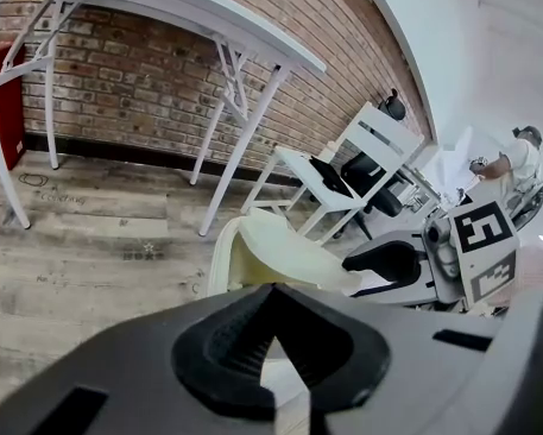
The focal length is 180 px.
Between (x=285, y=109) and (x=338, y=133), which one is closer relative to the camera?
(x=285, y=109)

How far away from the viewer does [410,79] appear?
1065mm

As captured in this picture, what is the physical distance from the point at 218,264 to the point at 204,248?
46.6 cm

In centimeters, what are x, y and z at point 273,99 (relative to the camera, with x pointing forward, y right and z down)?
(87.0, 1.5, -66.1)

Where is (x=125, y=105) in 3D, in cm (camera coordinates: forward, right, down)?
(57.5, -67.1, -48.7)

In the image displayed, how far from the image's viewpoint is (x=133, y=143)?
0.733 metres

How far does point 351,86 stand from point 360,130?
45.8cm

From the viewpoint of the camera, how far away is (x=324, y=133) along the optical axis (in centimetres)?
123.6

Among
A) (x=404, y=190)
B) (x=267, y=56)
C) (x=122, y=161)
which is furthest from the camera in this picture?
(x=404, y=190)

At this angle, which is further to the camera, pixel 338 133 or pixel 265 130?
pixel 338 133

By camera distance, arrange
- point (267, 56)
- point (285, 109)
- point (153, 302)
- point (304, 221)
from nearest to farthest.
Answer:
point (267, 56) < point (153, 302) < point (285, 109) < point (304, 221)

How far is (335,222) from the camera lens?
1.507 meters

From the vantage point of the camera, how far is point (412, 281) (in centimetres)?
17.1

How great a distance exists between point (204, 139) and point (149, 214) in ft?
1.408

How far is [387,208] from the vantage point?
1102 millimetres

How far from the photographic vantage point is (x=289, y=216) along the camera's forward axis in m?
1.217

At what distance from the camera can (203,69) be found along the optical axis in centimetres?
61.4

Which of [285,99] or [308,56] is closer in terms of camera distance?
[308,56]

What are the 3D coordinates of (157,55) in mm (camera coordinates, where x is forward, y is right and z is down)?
(481, -480, -655)

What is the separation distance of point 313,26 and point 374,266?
1.094 meters

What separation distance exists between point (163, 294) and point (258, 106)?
660 millimetres

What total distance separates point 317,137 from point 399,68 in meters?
0.935

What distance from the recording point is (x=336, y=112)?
1.108m
